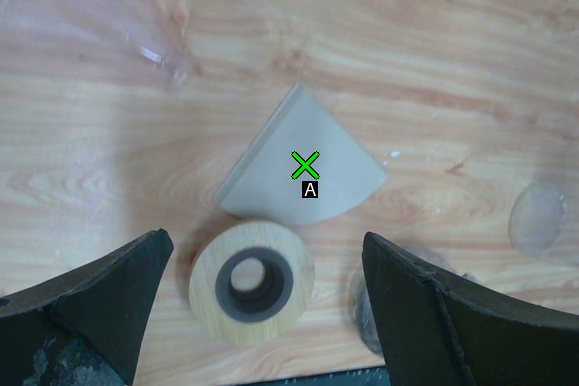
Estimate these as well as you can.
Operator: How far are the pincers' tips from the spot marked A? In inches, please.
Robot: 5.9 inches
